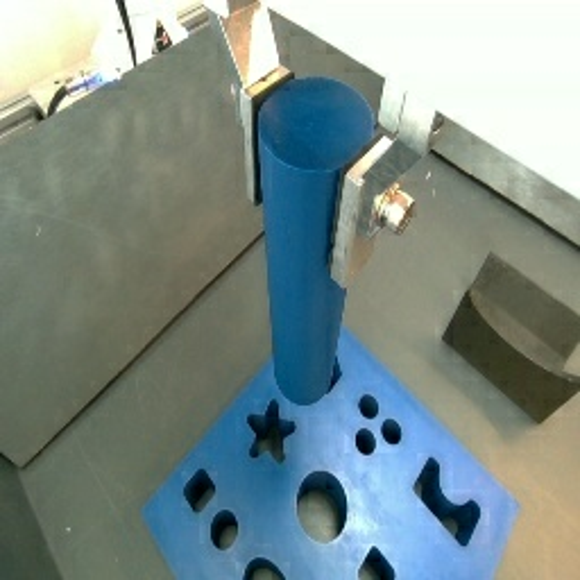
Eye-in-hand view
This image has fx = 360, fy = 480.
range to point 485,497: 30.6 centimetres
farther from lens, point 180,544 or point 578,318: point 578,318
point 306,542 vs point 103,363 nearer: point 306,542
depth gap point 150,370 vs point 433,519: 12.0 centimetres
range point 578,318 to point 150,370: 51.5 centimetres
